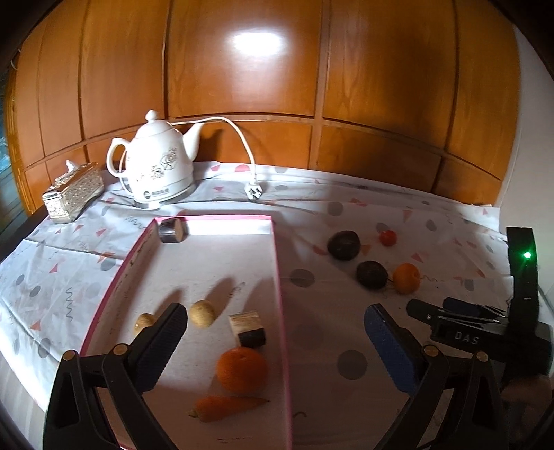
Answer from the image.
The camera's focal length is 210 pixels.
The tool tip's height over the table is 8.0cm.
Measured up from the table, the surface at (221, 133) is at 10.7cm.
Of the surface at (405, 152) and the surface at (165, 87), the surface at (165, 87) is higher.
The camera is 18.8cm above the table.
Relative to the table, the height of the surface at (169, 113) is 17.3cm.
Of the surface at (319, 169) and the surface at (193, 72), the surface at (193, 72) is higher.
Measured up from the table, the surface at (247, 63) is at 28.3cm.
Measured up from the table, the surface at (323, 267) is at 0.0cm.
